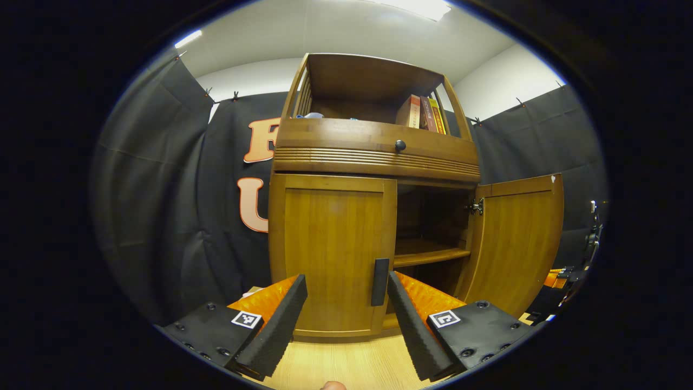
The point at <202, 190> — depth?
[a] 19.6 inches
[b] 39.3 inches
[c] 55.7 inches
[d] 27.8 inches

d

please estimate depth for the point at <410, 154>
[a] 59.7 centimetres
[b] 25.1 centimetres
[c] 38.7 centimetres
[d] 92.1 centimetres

c

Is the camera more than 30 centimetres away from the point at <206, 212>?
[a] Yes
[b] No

a

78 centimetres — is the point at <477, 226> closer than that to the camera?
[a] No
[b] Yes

b

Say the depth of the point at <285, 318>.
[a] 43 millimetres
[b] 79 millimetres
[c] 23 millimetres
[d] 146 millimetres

b

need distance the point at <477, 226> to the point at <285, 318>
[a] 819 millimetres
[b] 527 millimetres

b

